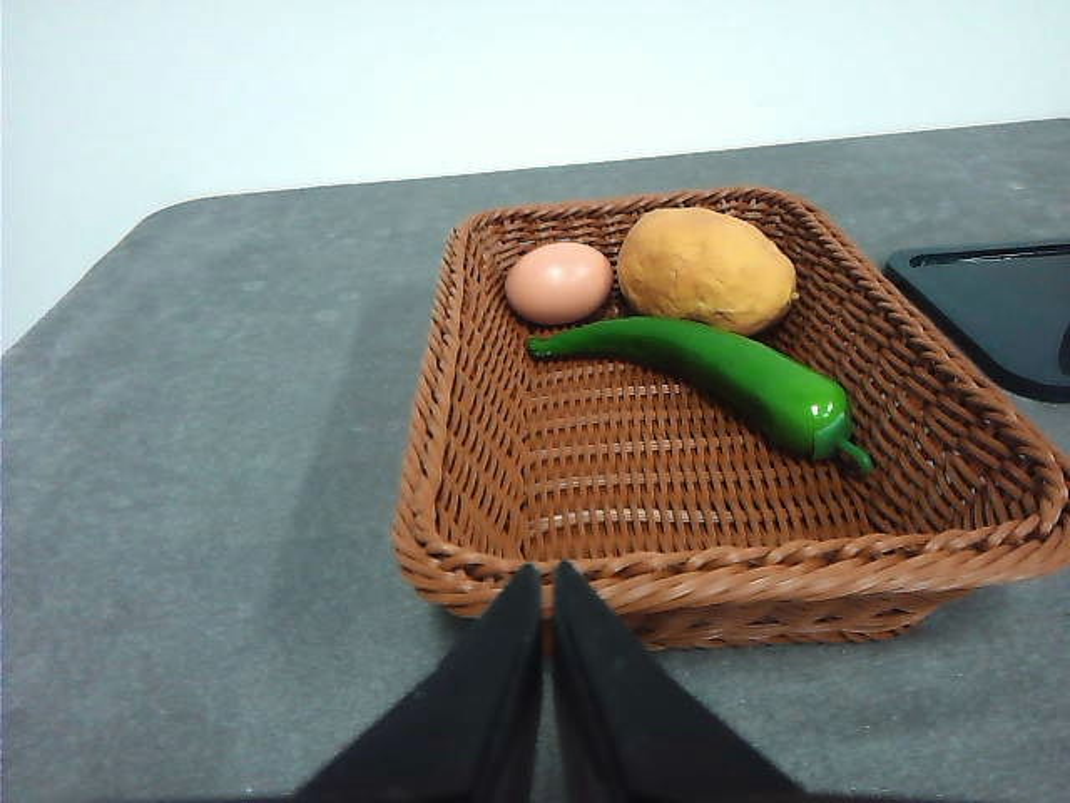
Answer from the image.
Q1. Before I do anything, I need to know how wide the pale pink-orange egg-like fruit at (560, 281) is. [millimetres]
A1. 57 millimetres

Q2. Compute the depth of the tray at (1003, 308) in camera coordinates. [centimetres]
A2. 42.1 centimetres

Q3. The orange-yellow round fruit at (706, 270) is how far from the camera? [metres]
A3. 0.361 metres

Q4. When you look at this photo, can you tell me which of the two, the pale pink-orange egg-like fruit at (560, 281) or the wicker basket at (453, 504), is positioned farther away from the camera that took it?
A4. The pale pink-orange egg-like fruit

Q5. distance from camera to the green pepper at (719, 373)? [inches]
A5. 12.8 inches

